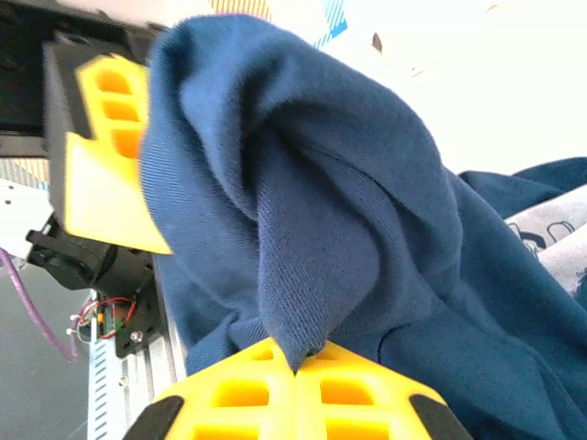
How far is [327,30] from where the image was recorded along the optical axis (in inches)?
27.28

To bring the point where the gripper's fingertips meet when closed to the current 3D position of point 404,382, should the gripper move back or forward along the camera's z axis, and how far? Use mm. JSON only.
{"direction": "back", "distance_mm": 26}

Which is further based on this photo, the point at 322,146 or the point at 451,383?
the point at 451,383

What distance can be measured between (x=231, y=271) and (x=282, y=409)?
39mm

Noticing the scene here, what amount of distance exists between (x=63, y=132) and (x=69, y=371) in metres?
0.467

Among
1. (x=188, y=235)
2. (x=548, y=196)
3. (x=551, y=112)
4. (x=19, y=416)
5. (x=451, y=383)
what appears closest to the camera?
(x=188, y=235)

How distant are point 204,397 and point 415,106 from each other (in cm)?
45.5

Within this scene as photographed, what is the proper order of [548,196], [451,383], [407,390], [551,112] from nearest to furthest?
[407,390], [451,383], [548,196], [551,112]

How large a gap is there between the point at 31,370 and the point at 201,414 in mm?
568

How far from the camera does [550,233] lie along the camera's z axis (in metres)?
0.251

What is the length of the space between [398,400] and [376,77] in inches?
20.68

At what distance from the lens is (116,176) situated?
95 mm

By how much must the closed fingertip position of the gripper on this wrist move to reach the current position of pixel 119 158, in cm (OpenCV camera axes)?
(-4.7, -5.2, 0.4)

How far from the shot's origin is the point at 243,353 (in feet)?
0.263

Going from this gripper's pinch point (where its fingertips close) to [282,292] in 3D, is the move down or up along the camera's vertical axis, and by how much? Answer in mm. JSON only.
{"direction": "up", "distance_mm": 21}

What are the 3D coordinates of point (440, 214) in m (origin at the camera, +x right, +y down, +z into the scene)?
(0.041, -0.002, 0.098)

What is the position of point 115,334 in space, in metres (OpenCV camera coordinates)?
(-0.215, 0.139, 0.441)

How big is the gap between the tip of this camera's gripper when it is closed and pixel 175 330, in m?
0.357

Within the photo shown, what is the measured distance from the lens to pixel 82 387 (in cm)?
42.6

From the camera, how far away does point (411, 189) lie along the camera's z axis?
9.1 cm

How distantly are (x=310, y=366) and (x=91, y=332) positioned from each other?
1.606 feet

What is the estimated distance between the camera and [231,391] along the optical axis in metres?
0.071

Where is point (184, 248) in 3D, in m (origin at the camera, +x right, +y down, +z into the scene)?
(-0.026, 0.007, 0.090)

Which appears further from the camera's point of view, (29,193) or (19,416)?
(19,416)

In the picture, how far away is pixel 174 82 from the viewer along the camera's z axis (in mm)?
76

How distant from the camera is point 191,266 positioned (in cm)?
9.3

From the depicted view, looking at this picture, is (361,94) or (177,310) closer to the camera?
(361,94)
